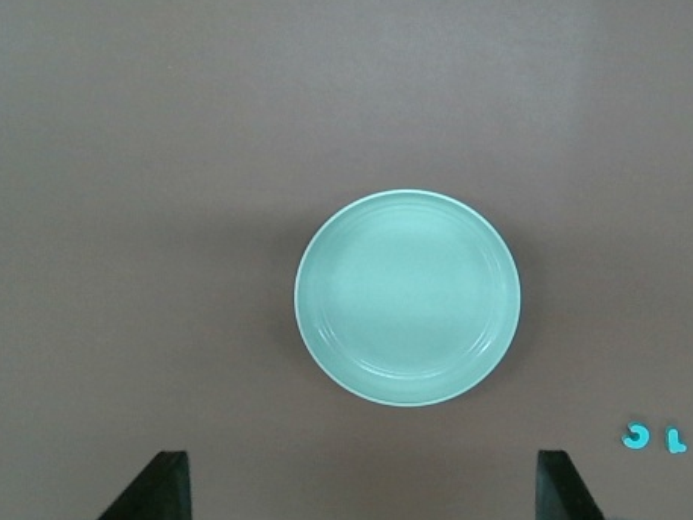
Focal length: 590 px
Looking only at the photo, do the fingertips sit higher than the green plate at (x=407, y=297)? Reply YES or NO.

NO

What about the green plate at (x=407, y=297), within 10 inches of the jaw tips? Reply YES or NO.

NO

